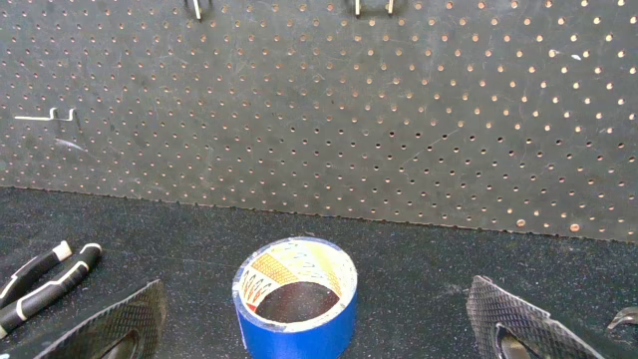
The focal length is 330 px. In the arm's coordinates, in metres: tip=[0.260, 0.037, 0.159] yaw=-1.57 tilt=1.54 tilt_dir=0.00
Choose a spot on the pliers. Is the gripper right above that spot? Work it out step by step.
Pliers: at (21, 305)
Going straight down, the gripper lands: below the image
Offset right in the image: about -0.256 m
Offset up in the image: about 0.110 m
Image right, in the arm's axes = (cos(yaw), sin(yaw)) = (cos(-1.57), sin(-1.57)) = (0.001, -1.000)
Image up, in the arm's axes = (-sin(yaw), cos(yaw)) = (1.000, 0.001)
Move = offset right * image right + offset up * image up = -0.256 * (0.001, -1.000) + 0.110 * (1.000, 0.001) = (0.110, 0.256) m
Goal = tip + move = (0.260, 0.037) + (0.110, 0.256) = (0.370, 0.293) m
Length of the move = sqrt(0.110^2 + 0.256^2) = 0.279 m
Lined up (within 0.02 m)? 0.279 >= 0.02, so no
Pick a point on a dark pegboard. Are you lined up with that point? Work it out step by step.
Dark pegboard: at (440, 114)
Going straight down, the gripper lands: below the image
Offset right in the image: about 0.112 m
Offset up in the image: about 0.234 m
Image right, in the arm's axes = (cos(yaw), sin(yaw)) = (cos(-1.57), sin(-1.57)) = (0.001, -1.000)
Image up, in the arm's axes = (-sin(yaw), cos(yaw)) = (1.000, 0.001)
Move = offset right * image right + offset up * image up = 0.112 * (0.001, -1.000) + 0.234 * (1.000, 0.001) = (0.234, -0.112) m
Goal = tip + move = (0.260, 0.037) + (0.234, -0.112) = (0.494, -0.075) m
Length of the move = sqrt(0.234^2 + (-0.112)^2) = 0.259 m
Lined up (within 0.02 m)? 0.259 >= 0.02, so no
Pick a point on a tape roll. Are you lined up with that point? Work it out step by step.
Tape roll: at (295, 278)
Going straight down, the gripper lands: below the image
Offset right in the image: about -0.024 m
Offset up in the image: about 0.134 m
Image right, in the arm's axes = (cos(yaw), sin(yaw)) = (cos(-1.57), sin(-1.57)) = (0.001, -1.000)
Image up, in the arm's axes = (-sin(yaw), cos(yaw)) = (1.000, 0.001)
Move = offset right * image right + offset up * image up = -0.024 * (0.001, -1.000) + 0.134 * (1.000, 0.001) = (0.134, 0.024) m
Goal = tip + move = (0.260, 0.037) + (0.134, 0.024) = (0.394, 0.061) m
Length of the move = sqrt(0.134^2 + 0.024^2) = 0.136 m
Lined up (within 0.02 m)? 0.136 >= 0.02, so no
